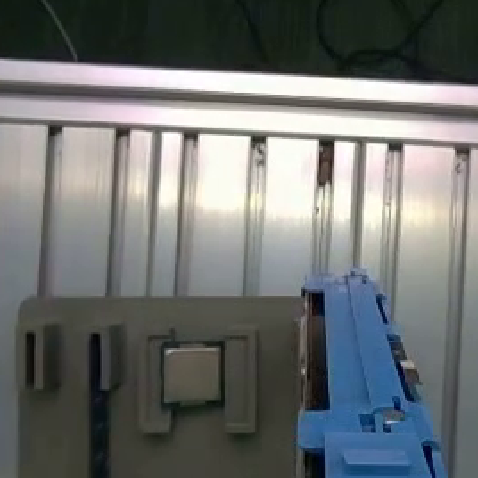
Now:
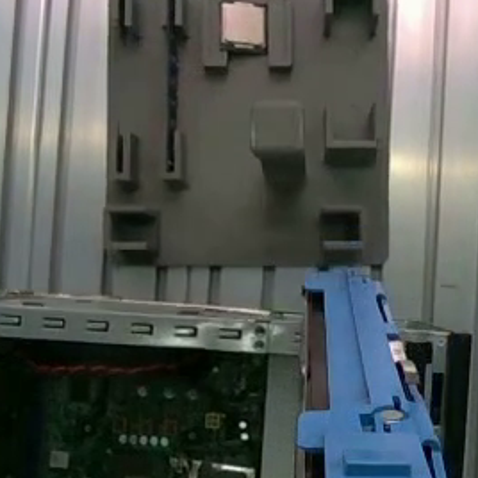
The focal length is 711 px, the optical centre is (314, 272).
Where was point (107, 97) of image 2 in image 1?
[19, 455]
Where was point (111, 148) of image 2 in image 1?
out of view
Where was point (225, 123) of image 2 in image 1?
out of view
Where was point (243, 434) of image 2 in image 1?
out of view
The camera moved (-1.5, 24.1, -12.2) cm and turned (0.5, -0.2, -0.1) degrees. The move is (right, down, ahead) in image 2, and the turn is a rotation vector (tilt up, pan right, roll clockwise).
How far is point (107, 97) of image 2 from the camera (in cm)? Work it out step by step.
Match in image 1: (19, 455)
Lens distortion: small
Without the rotation = (19, 455) rotated by (-0.5, 0.2, 0.1) degrees = (21, 461)
Disparity in y = 461 - 97 = 364 px
Pixels from centre = 461 - 272 = 189 px
Depth = (focal length * move down - pixels from centre * move ahead) / disparity = (711 * 24.1 - 189 * (-12.2)) / 364 = (17135.1 - (-2305.8)) / 364 = 19440.9 / 364 = 53.4 cm
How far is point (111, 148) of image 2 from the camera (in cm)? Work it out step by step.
Match in image 1: out of view, so can't triangulate
Depth ≈ 50.3 cm
